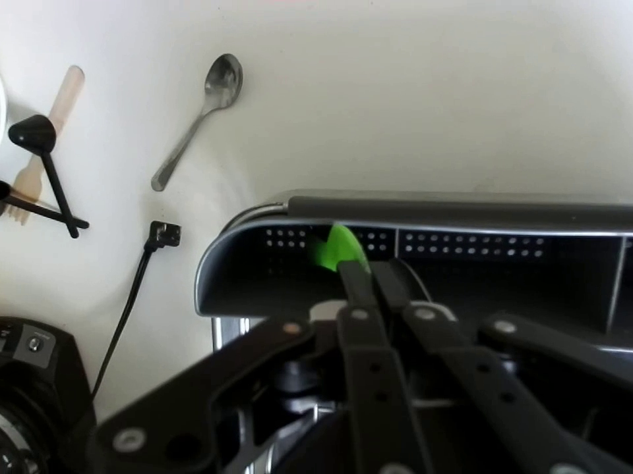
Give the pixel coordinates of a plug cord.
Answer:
(133, 290)

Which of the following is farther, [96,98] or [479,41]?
[96,98]

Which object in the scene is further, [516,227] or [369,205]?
[369,205]

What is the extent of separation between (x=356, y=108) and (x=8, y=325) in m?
0.386

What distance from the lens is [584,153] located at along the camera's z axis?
0.349 meters

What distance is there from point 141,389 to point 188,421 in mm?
419

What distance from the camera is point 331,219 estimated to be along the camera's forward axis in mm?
233

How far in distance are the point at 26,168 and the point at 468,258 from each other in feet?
1.287

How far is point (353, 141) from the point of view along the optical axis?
37.5 cm

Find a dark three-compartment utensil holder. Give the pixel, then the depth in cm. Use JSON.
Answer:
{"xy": [512, 218], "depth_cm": 22.2}

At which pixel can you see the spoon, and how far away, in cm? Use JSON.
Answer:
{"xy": [195, 123], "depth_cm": 39.2}

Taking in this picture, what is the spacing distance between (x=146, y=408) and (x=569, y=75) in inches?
13.81

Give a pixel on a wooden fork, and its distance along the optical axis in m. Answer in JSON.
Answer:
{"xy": [66, 98], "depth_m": 0.410}

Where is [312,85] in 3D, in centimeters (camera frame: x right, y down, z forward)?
(-0.3, -11.6, 37.1)

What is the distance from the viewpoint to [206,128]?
0.394m

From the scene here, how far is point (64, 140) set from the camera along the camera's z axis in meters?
0.419

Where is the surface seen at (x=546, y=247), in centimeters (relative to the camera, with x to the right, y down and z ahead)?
(13.6, 0.7, 29.9)

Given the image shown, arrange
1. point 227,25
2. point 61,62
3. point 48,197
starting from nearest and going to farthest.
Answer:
point 227,25, point 61,62, point 48,197

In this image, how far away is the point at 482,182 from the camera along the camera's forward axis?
365 millimetres

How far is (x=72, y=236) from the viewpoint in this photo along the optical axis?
430 millimetres

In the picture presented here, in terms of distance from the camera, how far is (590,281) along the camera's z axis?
0.795 ft
